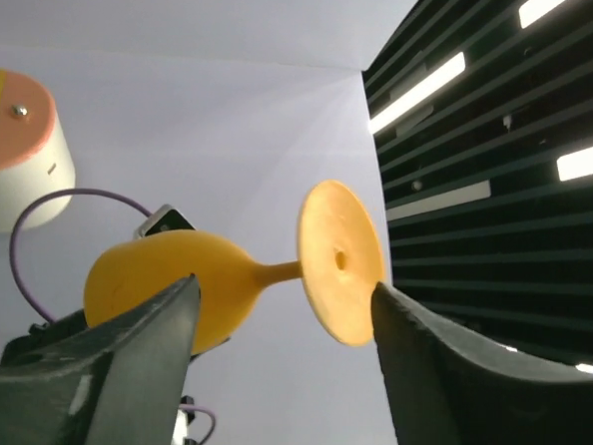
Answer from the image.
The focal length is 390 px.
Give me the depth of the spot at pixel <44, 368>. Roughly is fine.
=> Estimated at 66 millimeters.
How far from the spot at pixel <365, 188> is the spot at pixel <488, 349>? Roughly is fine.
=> Around 930 millimeters, point to point.
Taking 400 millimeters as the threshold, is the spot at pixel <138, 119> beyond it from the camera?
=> Yes
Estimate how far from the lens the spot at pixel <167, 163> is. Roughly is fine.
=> Roughly 879 millimeters.
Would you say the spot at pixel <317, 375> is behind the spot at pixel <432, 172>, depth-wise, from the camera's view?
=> No
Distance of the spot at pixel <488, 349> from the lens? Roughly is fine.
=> Around 77 millimeters.
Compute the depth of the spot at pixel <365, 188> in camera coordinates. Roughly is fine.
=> Looks like 990 millimeters.
